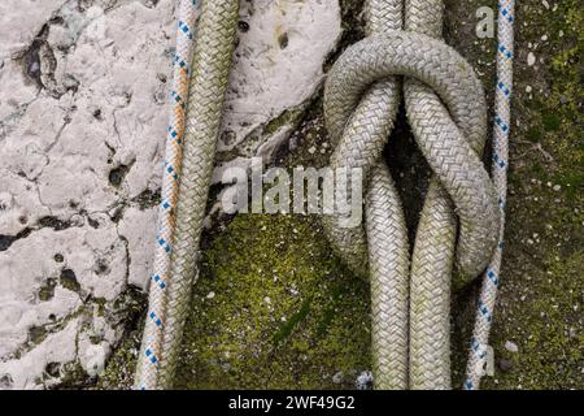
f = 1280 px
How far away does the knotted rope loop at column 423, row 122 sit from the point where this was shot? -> approximately 80.7 cm
